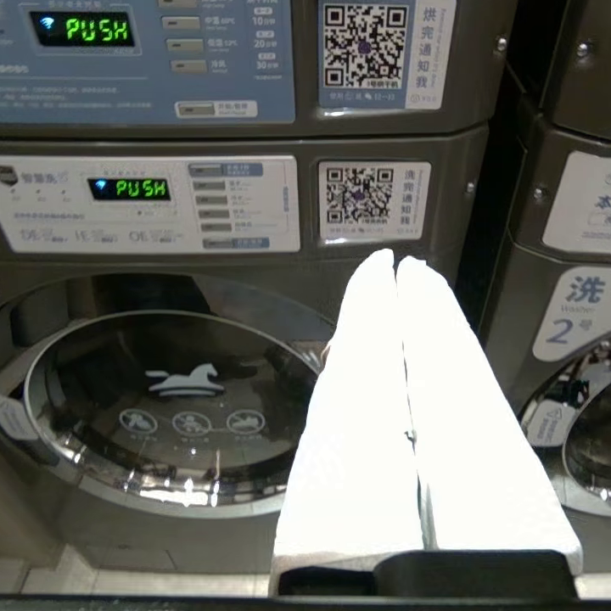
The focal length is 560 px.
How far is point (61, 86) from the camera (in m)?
0.424
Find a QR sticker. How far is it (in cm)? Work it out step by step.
Location: (364, 32)
Endpoints: (323, 45), (405, 47)
Apparent size = √((405 − 323)² + (47 − 45)²) = 82 px
Real size ≈ 6.2 cm
Depth = focal length × real size ÷ apparent size = 560 × 6.2 ÷ 82 = 42.3 cm
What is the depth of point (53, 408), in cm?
76.2
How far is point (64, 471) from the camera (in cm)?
84.7
